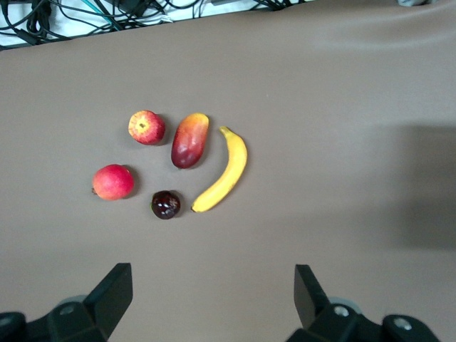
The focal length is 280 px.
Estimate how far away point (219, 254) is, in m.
0.607
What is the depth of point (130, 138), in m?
0.616
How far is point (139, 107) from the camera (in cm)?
61.3
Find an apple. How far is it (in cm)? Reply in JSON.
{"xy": [146, 126], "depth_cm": 54.8}
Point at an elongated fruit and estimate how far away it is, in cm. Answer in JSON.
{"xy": [189, 142], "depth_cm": 55.0}
